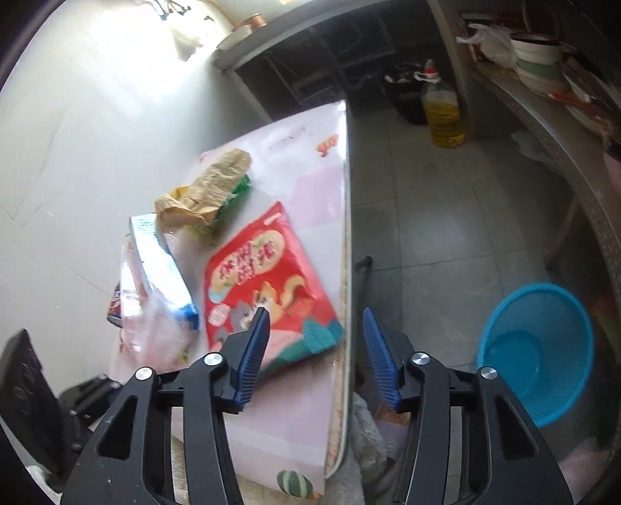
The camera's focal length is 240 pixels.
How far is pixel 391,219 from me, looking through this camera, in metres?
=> Maybe 0.741 metres.
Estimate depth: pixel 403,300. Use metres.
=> Around 0.601 metres.
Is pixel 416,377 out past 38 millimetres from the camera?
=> yep
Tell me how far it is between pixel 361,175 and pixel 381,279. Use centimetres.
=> I get 46.0 centimetres.
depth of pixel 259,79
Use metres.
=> Approximately 1.027 metres.
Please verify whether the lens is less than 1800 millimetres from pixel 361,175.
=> yep
